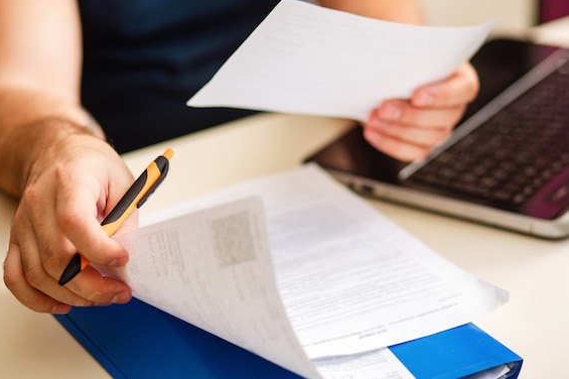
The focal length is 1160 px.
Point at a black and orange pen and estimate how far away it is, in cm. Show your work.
Location: (125, 207)
Edges: (59, 284), (172, 150)
Size in pixels = sqrt((172 - 59)**2 + (284 - 150)**2) = 175 px
True size ~ 14.0 cm
Distance = focal length * true size / size in pixels = 1160 * 14.0 / 175 = 92.8 cm
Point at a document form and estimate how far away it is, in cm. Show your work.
Location: (336, 60)
Edges: (188, 103), (481, 42)
Size in pixels = sqrt((481 - 188)**2 + (103 - 42)**2) = 299 px
True size ~ 26.0 cm
Distance = focal length * true size / size in pixels = 1160 * 26.0 / 299 = 100.9 cm
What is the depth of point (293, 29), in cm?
93.6
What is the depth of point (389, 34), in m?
0.99
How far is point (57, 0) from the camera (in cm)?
136.6
